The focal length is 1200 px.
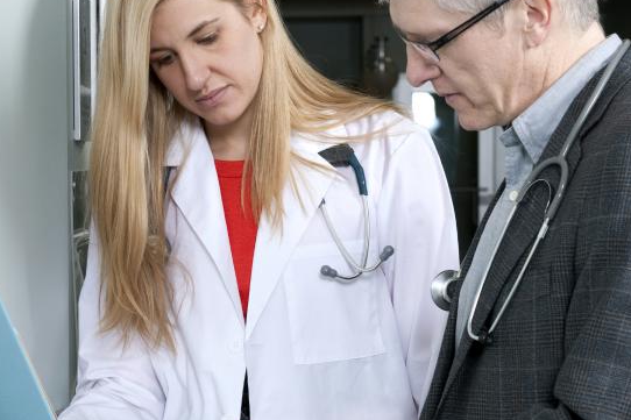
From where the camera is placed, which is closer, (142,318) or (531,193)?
(531,193)

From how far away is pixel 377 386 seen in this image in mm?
1794

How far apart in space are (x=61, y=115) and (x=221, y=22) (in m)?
0.39

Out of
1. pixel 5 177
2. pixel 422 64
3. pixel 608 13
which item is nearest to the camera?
pixel 422 64

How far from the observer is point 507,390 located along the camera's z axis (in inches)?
47.3

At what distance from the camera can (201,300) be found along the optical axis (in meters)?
1.79

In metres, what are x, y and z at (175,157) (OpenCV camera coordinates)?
(-0.22, -0.08, 1.89)

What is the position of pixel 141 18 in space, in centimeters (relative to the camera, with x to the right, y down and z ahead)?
(-25, -28, 175)

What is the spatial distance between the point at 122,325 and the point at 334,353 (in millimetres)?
318

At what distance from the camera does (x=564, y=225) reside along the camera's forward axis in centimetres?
116

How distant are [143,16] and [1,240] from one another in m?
0.39

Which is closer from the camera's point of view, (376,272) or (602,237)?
(602,237)

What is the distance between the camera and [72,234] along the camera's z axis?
81.7 inches

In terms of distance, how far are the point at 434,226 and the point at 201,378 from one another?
1.37 feet

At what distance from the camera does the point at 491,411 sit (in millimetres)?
1217

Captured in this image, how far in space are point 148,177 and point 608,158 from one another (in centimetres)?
91

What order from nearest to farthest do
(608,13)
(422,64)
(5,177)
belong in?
(422,64) < (5,177) < (608,13)

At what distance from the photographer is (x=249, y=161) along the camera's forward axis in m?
1.87

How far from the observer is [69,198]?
2.05m

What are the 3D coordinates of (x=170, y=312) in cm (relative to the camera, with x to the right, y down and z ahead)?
(-22, 16, 181)

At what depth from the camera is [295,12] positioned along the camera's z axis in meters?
10.4

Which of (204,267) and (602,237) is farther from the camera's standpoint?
(204,267)

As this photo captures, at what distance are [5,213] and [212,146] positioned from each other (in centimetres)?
37
